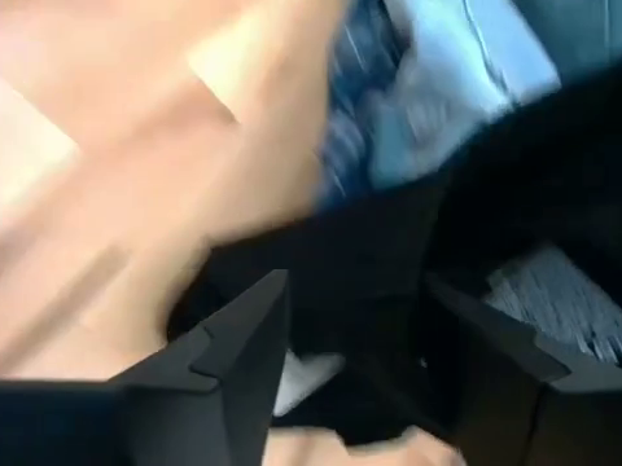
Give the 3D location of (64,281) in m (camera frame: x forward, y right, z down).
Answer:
(0.172, -0.102, 0.020)

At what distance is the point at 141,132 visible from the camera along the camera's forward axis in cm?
19.8

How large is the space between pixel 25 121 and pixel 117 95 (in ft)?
0.131

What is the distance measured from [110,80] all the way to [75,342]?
0.117 metres

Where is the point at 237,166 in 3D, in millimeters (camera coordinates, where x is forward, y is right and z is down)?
(229, -40, -36)

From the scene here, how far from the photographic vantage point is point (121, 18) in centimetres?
19.9

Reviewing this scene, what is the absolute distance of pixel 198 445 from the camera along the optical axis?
5.1 centimetres

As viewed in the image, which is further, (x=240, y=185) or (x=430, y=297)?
(x=240, y=185)

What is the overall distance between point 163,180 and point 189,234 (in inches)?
1.14

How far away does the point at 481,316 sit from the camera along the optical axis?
0.266ft

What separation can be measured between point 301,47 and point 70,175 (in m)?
0.162

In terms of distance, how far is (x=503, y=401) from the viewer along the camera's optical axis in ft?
0.228

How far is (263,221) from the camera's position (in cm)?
23.4

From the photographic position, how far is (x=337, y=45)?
0.270m

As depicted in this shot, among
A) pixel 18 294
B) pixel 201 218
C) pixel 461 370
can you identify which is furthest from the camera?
pixel 201 218

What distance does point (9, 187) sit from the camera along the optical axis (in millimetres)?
165

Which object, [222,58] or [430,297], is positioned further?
[222,58]
